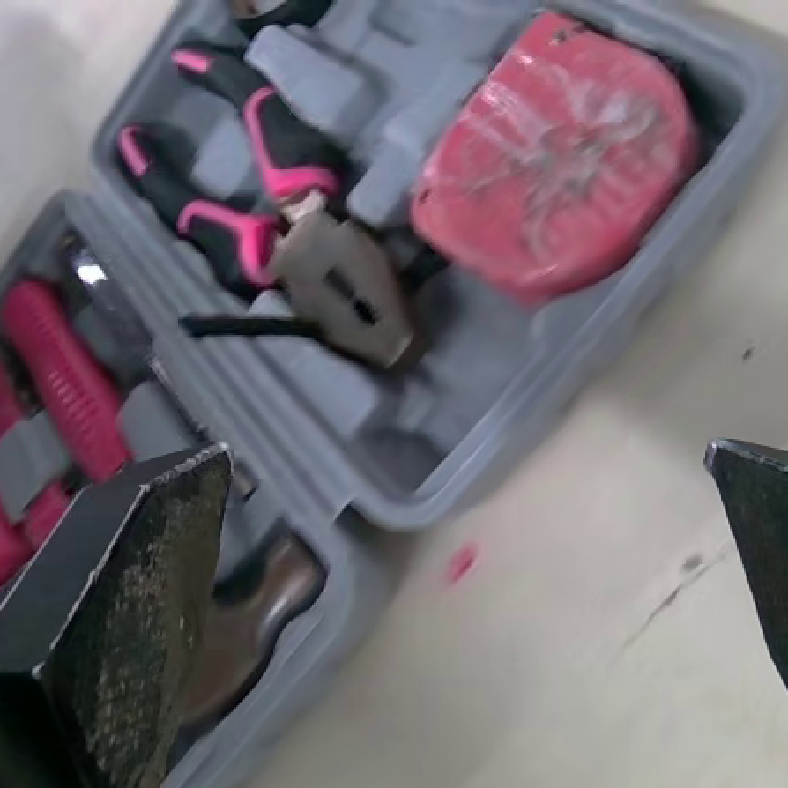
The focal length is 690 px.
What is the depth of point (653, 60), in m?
0.134
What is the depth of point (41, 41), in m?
0.337
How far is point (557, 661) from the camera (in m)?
0.143
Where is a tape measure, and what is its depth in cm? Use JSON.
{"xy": [547, 148], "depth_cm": 14.5}
